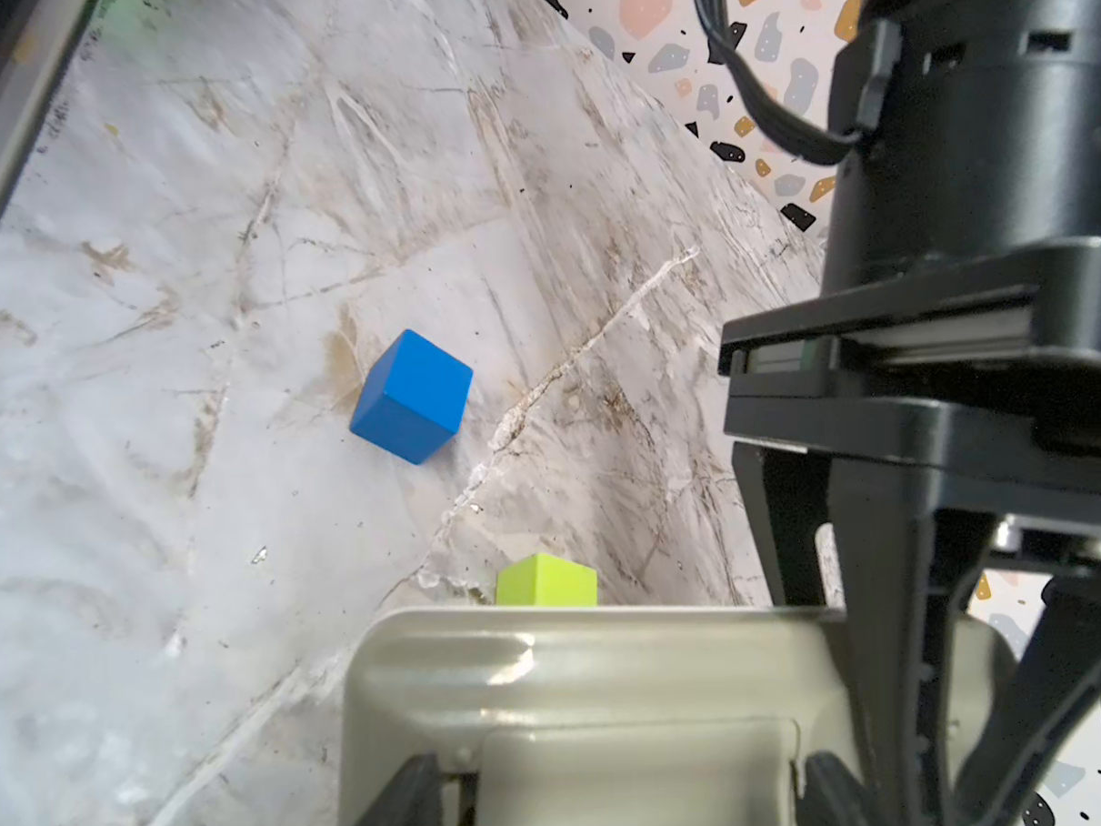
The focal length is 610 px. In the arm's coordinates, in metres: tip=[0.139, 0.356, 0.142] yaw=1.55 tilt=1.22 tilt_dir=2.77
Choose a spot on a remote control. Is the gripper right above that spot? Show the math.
Remote control: at (595, 682)
Spot straight below the gripper: (584, 792)
Error right in the image ≈ -0.002 m
Error up in the image ≈ 0.014 m
Image right, in the arm's axes = (cos(yaw), sin(yaw)) = (cos(1.55), sin(1.55)) = (0.021, 1.000)
Image up, in the arm's axes = (-sin(yaw), cos(yaw)) = (-1.000, 0.021)
Move = error right × image right + error up × image up = -0.002 × (0.021, 1.000) + 0.014 × (-1.000, 0.021) = (-0.014, -0.002) m
New position = tip + move = (0.139, 0.356) + (-0.014, -0.002) = (0.125, 0.354) m
Length of the move = √((-0.014)² + (-0.002)²) = 0.014 m
Lined up (within 0.02 m)? 0.014 < 0.02, so yes
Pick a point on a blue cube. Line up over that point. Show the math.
Blue cube: at (411, 396)
Spot straight below the gripper: (584, 792)
Error right in the image ≈ -0.010 m
Error up in the image ≈ 0.122 m
Image right, in the arm's axes = (cos(yaw), sin(yaw)) = (cos(1.55), sin(1.55)) = (0.021, 1.000)
Image up, in the arm's axes = (-sin(yaw), cos(yaw)) = (-1.000, 0.021)
Move = error right × image right + error up × image up = -0.010 × (0.021, 1.000) + 0.122 × (-1.000, 0.021) = (-0.122, -0.007) m
New position = tip + move = (0.139, 0.356) + (-0.122, -0.007) = (0.017, 0.349) m
Length of the move = √((-0.122)² + (-0.007)²) = 0.122 m
Lined up before the move (within 0.02 m)? 0.122 ≥ 0.02, so no
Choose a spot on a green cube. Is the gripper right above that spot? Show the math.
Green cube: at (547, 580)
Spot straight below the gripper: (584, 792)
Error right in the image ≈ 0.055 m (measured parallel to the ground, though from here the point appears left of the landing spot)
Error up in the image ≈ 0.076 m
Image right, in the arm's axes = (cos(yaw), sin(yaw)) = (cos(1.55), sin(1.55)) = (0.021, 1.000)
Image up, in the arm's axes = (-sin(yaw), cos(yaw)) = (-1.000, 0.021)
Move = error right × image right + error up × image up = 0.055 × (0.021, 1.000) + 0.076 × (-1.000, 0.021) = (-0.075, 0.057) m
New position = tip + move = (0.139, 0.356) + (-0.075, 0.057) = (0.064, 0.413) m
Length of the move = √((-0.075)² + 0.057²) = 0.094 m
Lined up (within 0.02 m)? 0.094 ≥ 0.02, so no
